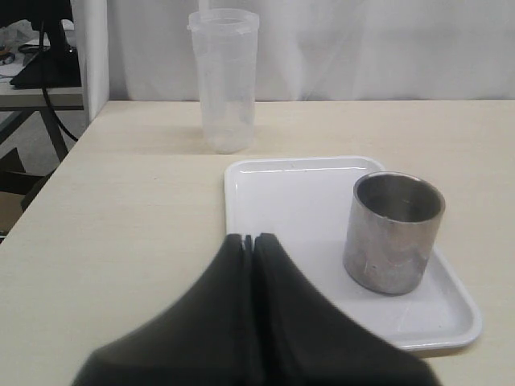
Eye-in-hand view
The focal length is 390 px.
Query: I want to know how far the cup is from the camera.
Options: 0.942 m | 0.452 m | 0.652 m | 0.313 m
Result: 0.313 m
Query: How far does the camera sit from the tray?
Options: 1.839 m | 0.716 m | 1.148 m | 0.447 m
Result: 0.447 m
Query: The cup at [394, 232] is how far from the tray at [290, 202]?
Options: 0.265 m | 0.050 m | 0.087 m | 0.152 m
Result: 0.152 m
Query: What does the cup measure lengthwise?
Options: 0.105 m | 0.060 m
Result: 0.105 m
